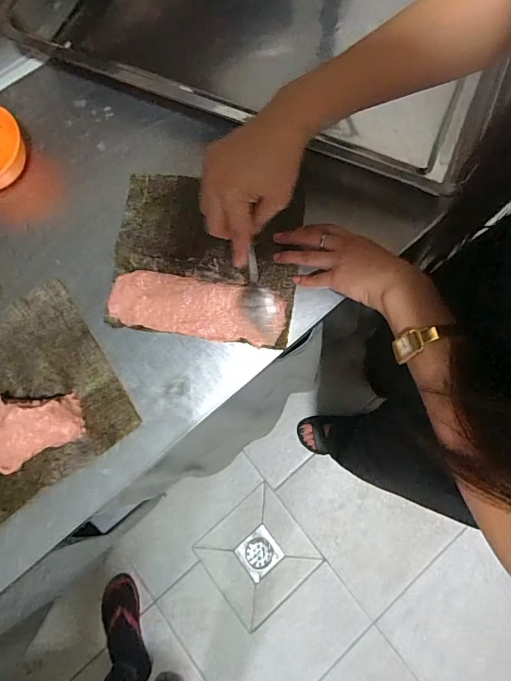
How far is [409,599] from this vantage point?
3.927ft

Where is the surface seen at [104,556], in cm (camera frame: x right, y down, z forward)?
(-37.8, 53.7, 121.3)

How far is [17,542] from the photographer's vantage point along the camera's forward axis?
43.8 cm

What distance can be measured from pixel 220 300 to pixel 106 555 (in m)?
1.018

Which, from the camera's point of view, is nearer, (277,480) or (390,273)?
(390,273)

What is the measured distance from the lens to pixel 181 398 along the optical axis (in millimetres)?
452

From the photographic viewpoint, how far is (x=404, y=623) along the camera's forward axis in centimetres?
118.9

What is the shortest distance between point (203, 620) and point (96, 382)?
3.324 ft

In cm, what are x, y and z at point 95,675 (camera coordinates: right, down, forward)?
(-38.1, 80.0, 120.1)

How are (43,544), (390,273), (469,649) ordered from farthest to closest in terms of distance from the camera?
(469,649)
(43,544)
(390,273)

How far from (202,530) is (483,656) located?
0.794 metres

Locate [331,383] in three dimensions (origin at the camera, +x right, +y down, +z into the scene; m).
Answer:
(0.225, 0.111, 1.223)

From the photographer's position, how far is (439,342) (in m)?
0.313

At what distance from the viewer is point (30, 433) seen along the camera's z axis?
1.426 feet

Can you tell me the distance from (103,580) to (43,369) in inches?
37.82

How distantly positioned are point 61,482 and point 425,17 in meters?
0.514

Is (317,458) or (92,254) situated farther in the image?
(317,458)

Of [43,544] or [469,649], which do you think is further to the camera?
[469,649]

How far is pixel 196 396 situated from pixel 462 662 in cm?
120.1

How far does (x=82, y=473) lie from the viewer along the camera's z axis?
445mm

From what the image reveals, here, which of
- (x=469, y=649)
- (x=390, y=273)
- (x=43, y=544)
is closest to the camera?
(x=390, y=273)

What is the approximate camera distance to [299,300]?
45.3 cm

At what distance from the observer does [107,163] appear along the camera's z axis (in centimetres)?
50.0
